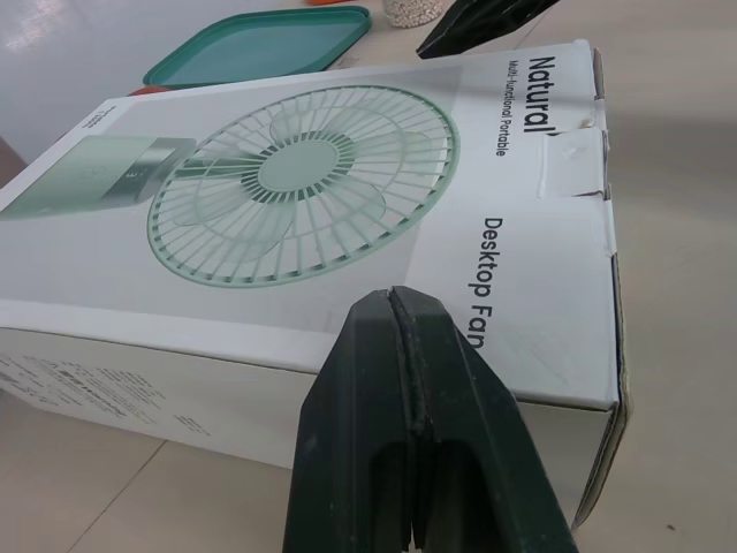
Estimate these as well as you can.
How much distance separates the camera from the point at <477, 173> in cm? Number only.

13.3

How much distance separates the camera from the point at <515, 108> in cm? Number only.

15.0

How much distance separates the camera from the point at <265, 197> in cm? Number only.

15.0

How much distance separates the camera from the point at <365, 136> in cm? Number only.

15.8

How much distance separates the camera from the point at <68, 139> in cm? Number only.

22.0

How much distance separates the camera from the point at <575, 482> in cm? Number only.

11.0

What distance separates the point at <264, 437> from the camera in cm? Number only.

15.1

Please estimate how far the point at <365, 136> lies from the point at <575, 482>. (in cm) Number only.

12.2

